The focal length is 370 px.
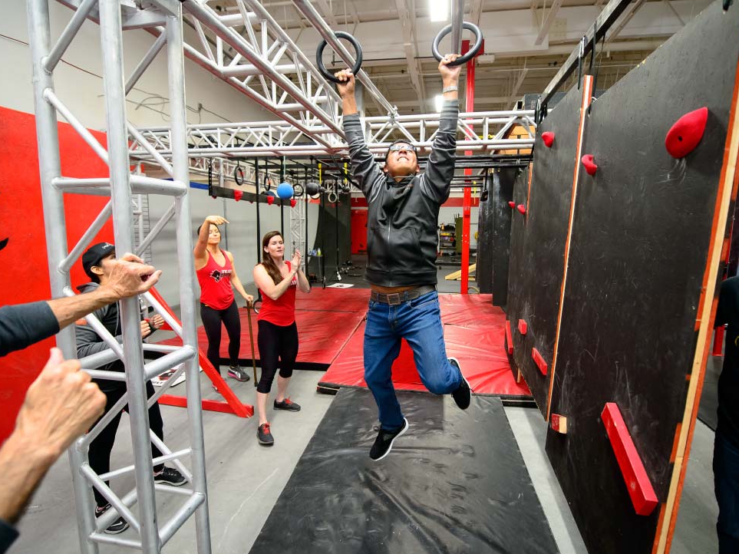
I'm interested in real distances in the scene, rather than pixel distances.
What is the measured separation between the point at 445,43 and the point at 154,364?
8.07 meters

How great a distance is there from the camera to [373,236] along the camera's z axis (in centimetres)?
219

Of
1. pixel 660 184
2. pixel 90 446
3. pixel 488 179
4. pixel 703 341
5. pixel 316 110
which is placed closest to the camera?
pixel 703 341

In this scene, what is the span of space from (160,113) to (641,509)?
8.65 meters

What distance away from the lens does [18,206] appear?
2.79m

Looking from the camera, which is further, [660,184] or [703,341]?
[660,184]

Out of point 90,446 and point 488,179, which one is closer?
point 90,446

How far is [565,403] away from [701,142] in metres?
1.62

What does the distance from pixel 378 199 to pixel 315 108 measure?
7.13ft

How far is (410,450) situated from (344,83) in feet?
8.30

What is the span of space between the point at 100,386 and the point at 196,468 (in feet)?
2.92

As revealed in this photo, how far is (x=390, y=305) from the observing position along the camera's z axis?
213cm

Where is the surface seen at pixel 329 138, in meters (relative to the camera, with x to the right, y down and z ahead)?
(-0.61, -2.16, 5.71)

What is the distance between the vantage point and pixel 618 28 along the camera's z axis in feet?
19.6

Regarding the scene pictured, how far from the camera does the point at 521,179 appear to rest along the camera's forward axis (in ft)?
14.1

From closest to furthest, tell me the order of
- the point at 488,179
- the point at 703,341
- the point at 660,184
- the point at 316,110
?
the point at 703,341, the point at 660,184, the point at 316,110, the point at 488,179

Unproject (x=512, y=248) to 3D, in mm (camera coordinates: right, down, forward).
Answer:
(1792, -364, 4530)

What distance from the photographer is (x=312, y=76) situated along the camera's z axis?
13.0 feet

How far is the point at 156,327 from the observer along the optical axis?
2110 mm

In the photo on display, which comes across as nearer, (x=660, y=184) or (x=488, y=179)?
(x=660, y=184)

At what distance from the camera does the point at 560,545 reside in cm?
206

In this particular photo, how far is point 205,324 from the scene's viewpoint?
141 inches

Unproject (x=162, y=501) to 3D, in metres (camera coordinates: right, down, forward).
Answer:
(-1.37, 1.49, 2.53)
